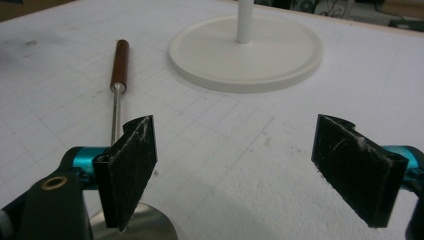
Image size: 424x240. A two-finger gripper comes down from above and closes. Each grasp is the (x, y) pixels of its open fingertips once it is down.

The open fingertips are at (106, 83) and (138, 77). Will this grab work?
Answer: Yes

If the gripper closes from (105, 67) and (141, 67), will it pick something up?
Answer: Yes

